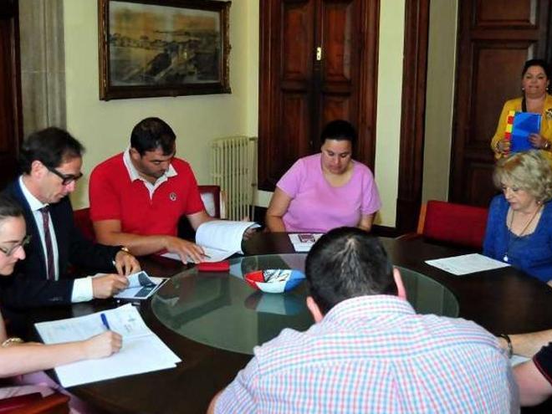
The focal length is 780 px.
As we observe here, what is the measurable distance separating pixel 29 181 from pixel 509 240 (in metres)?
1.87

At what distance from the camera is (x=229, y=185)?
20.5ft

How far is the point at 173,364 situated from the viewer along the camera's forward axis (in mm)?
1951

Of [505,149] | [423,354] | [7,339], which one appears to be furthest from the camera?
[505,149]

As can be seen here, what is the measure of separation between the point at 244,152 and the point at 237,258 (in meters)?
3.48

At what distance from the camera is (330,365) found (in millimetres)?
1348

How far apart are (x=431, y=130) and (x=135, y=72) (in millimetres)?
2154

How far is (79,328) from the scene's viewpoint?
220 cm

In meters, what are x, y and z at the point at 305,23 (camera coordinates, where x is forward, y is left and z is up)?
(6.04, -0.23, 1.42)

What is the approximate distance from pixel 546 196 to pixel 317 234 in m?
0.97

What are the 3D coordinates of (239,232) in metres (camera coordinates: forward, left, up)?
(3.13, 0.15, -0.10)

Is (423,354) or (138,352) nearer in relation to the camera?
(423,354)

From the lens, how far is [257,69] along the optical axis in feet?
21.0

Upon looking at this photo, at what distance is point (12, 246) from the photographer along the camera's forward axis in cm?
207

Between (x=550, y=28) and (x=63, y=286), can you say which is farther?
(x=550, y=28)

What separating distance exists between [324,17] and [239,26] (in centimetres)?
76

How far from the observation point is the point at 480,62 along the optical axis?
566cm

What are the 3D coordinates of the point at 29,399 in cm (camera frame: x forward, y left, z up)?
(187, 59, -46)

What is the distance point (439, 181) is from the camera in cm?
592

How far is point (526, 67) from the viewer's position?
468cm

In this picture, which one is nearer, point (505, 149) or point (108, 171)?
point (108, 171)

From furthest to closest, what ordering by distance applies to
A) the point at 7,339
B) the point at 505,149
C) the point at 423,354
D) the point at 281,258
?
the point at 505,149 → the point at 281,258 → the point at 7,339 → the point at 423,354

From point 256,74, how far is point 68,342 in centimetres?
461
